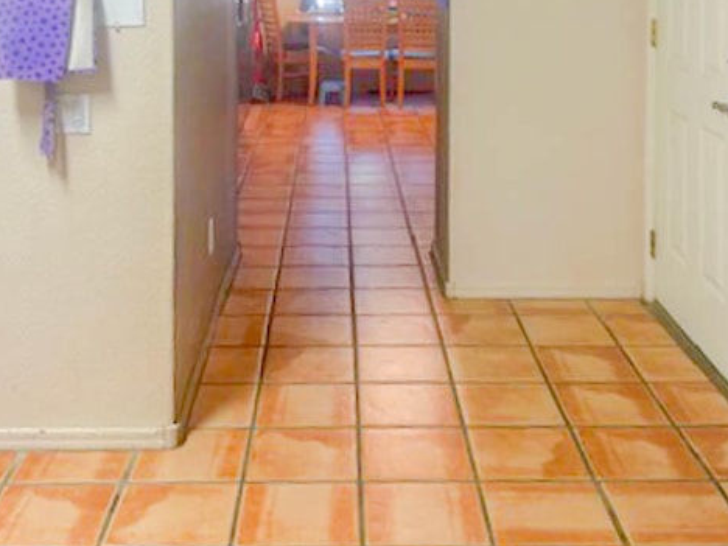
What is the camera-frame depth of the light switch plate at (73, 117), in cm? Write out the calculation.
Edges: (75, 94), (75, 136)
Physical span across the view ≈ 10.4 cm
Span in the image = 136 − 94 = 42 px
Focal length ≈ 1250 px
Distance = focal length × physical span ÷ span in the image = 1250 × 10.4 ÷ 42 = 309.5 cm
